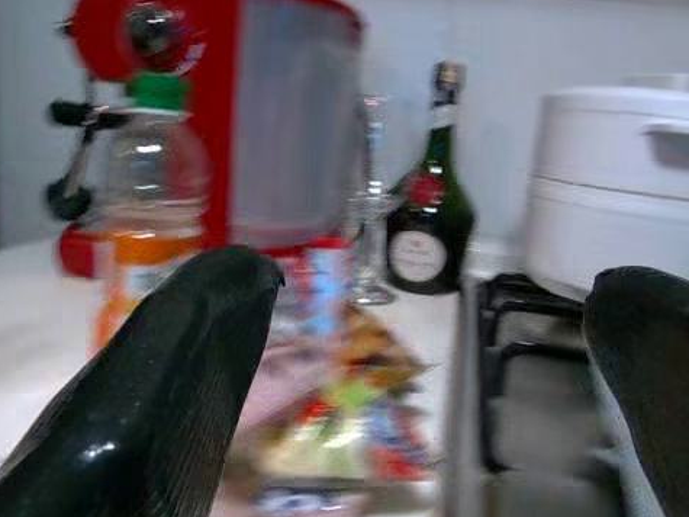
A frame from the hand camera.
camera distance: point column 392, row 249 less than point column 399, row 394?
no
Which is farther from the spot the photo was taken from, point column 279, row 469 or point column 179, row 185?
Farther: point column 179, row 185
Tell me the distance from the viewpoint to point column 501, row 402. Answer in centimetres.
Close to 32.0cm.
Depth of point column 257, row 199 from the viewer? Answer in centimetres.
About 50.6cm.
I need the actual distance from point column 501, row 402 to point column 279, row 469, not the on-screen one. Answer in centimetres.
It's about 15.2cm.
